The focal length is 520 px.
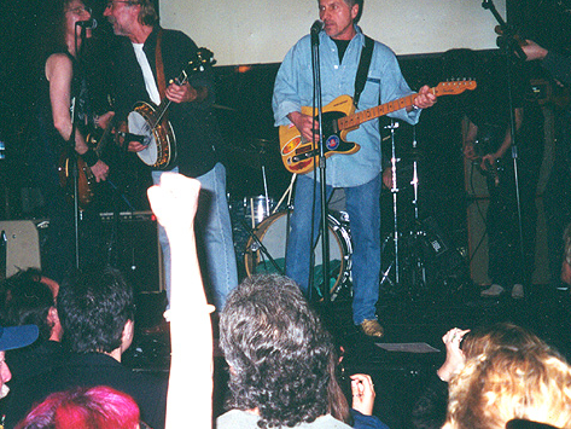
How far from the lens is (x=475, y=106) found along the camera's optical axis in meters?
6.01

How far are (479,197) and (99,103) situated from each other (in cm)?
478

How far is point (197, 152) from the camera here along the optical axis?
3.69m

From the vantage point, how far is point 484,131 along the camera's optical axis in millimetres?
5801

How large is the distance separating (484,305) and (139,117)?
3.27 metres

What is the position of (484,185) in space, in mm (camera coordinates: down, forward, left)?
(-378, 6916, -2578)

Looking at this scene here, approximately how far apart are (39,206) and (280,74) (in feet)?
11.8

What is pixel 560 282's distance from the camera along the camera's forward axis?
4777 millimetres

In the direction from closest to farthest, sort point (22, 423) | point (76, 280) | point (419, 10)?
point (22, 423) < point (76, 280) < point (419, 10)

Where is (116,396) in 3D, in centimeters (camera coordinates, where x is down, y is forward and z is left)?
(44, 125, 41)

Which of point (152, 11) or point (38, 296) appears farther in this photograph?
point (152, 11)

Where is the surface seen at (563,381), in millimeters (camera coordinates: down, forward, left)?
(308, 999, -513)

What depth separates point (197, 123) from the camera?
3.75 metres

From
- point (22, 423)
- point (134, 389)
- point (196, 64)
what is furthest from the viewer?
point (196, 64)

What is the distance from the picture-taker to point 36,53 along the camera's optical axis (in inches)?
199

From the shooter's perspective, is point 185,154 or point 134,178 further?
point 134,178

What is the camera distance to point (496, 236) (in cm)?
552

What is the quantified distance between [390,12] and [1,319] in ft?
14.4

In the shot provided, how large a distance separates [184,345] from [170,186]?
0.30 metres

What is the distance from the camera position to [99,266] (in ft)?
7.47

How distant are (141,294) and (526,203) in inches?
162

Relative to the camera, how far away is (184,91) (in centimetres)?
354

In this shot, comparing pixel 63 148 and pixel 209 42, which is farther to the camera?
pixel 209 42
